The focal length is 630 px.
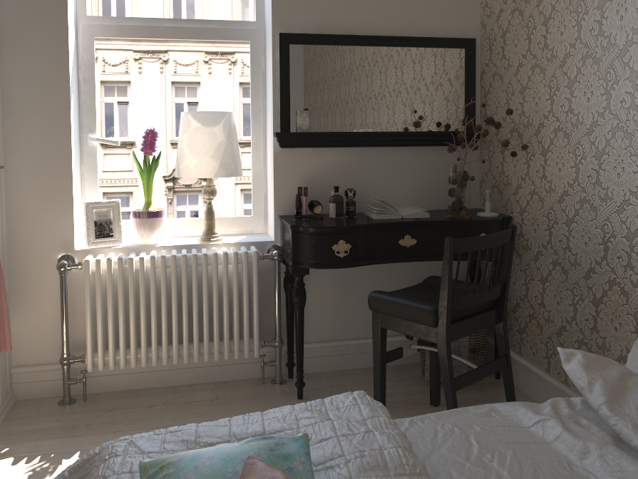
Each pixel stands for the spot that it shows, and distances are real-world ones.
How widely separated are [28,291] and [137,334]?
539mm

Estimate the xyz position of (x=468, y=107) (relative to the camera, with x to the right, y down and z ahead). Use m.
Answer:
(0.80, -0.71, 3.30)

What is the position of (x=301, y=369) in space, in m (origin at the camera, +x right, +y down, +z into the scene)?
(-0.08, 0.60, 3.01)

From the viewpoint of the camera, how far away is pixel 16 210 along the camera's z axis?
292 cm

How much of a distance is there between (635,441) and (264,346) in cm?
195

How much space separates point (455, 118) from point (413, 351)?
1.27 metres

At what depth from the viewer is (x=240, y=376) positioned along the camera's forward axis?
3267 millimetres

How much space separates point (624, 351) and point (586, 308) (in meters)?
0.25

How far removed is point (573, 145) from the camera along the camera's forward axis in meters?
2.55

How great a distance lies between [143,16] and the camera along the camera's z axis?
3155 mm

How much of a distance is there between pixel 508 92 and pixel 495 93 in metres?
0.13

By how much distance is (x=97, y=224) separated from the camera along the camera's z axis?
3.06m

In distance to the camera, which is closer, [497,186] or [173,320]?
[173,320]

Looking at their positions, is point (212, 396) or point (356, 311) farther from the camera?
point (356, 311)

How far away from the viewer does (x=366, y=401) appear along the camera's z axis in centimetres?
167

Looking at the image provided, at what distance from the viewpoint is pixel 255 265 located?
9.97 ft

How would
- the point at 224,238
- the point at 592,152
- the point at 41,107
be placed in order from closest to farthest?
the point at 592,152 → the point at 41,107 → the point at 224,238

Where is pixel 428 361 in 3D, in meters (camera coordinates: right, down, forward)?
(0.53, 0.58, 3.11)

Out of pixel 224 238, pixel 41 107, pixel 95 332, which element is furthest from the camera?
pixel 224 238

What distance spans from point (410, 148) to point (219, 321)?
4.33 feet

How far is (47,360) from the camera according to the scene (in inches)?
121

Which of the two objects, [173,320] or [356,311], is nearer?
[173,320]

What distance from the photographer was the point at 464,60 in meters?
3.26
